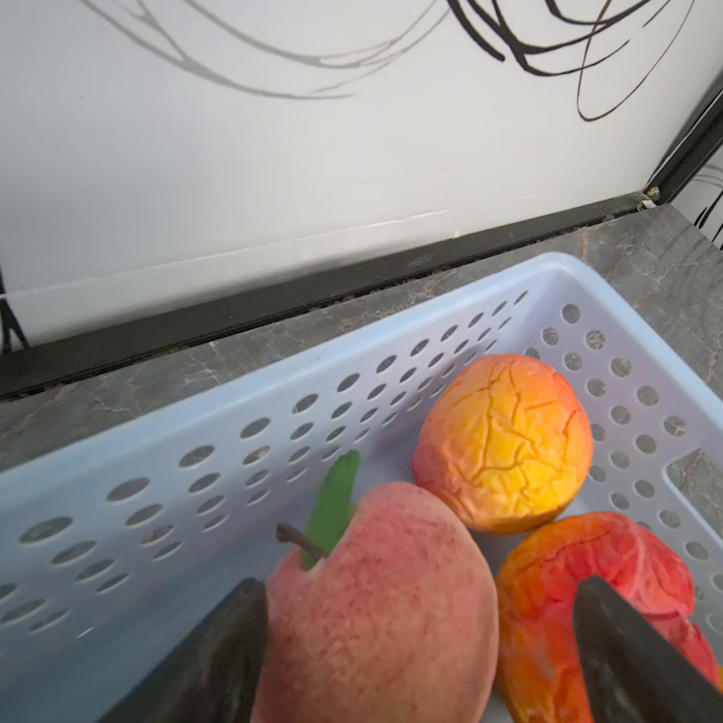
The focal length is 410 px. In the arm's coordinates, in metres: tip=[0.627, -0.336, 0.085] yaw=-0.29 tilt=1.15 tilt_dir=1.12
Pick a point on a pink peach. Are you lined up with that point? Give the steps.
Pink peach: at (382, 626)
Where the gripper would land if lowered straight down: (405, 601)
Error right in the image ≈ -0.005 m
Error up in the image ≈ -0.005 m
Image right, in the arm's axes = (cos(yaw), sin(yaw)) = (cos(-0.29), sin(-0.29)) = (0.958, -0.286)
Image up, in the arm's axes = (-sin(yaw), cos(yaw)) = (0.286, 0.958)
Move = error right * image right + error up * image up = -0.005 * (0.958, -0.286) + (-0.005) * (0.286, 0.958) = (-0.006, -0.003) m
Goal = tip + move = (0.627, -0.336) + (-0.006, -0.003) = (0.621, -0.339) m
Distance to move = sqrt((-0.006)^2 + (-0.003)^2) = 0.007 m
Lined up (within 0.02 m)? 0.007 < 0.02, so yes
